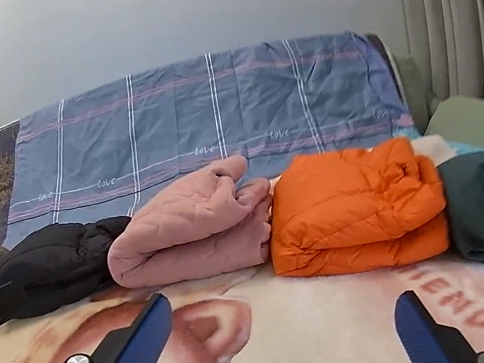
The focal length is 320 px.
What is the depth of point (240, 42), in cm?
116.0
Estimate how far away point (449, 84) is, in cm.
119.7
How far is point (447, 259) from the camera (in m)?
0.374
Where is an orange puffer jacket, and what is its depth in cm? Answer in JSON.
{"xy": [346, 210], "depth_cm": 38.3}
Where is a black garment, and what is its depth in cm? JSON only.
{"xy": [59, 265], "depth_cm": 37.8}
